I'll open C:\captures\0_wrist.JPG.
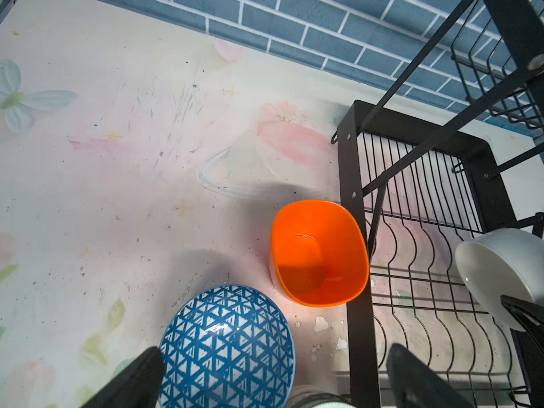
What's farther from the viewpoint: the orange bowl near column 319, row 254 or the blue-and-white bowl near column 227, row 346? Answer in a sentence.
That would be the orange bowl.
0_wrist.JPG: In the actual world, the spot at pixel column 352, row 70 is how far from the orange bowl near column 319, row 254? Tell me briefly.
Roughly 404 mm in a straight line.
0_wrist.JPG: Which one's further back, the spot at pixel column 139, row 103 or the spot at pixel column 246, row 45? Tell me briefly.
Looks like the spot at pixel column 246, row 45.
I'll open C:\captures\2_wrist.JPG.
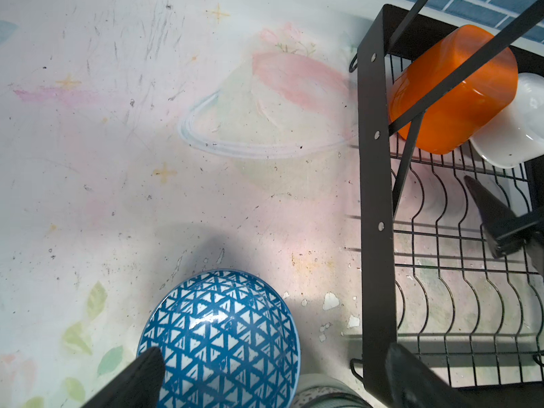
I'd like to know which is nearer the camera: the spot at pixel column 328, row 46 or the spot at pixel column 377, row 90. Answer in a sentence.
It looks like the spot at pixel column 377, row 90 is nearer.
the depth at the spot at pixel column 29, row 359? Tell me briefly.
193 mm.
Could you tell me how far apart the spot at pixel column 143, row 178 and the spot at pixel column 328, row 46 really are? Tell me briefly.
Best guess: 303 mm.
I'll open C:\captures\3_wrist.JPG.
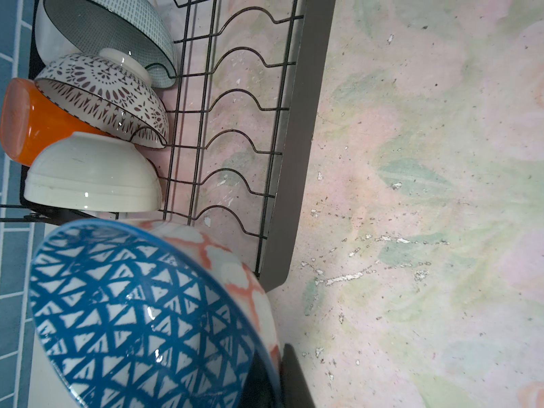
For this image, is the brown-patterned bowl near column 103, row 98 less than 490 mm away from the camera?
Yes.
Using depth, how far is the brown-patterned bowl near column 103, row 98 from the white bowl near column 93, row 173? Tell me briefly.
Estimated: 59 mm.
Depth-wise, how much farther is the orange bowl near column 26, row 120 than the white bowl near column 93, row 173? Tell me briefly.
About 41 mm.
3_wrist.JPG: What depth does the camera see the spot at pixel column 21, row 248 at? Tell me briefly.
Maybe 443 mm.
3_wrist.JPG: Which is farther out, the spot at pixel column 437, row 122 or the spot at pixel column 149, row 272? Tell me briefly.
Probably the spot at pixel column 437, row 122.
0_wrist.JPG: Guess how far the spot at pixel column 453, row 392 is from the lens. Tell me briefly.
63 mm from the camera.
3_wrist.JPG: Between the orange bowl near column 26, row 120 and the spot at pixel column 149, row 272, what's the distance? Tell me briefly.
245 mm or so.
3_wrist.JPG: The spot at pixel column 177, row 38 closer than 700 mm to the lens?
Yes.
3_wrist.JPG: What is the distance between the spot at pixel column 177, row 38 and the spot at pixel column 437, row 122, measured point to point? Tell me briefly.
Best guess: 290 mm.
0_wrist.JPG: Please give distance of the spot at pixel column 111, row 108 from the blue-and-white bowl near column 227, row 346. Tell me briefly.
approx 339 mm
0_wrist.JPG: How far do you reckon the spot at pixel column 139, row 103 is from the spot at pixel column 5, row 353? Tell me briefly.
Roughly 312 mm.
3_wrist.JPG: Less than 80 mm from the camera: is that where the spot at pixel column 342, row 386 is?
No.
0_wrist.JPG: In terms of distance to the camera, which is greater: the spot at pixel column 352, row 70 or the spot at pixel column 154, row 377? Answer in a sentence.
I think the spot at pixel column 352, row 70.
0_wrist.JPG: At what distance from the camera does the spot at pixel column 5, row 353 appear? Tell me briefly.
Approximately 209 mm.
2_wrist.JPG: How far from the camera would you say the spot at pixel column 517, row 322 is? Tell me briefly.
Close to 293 mm.
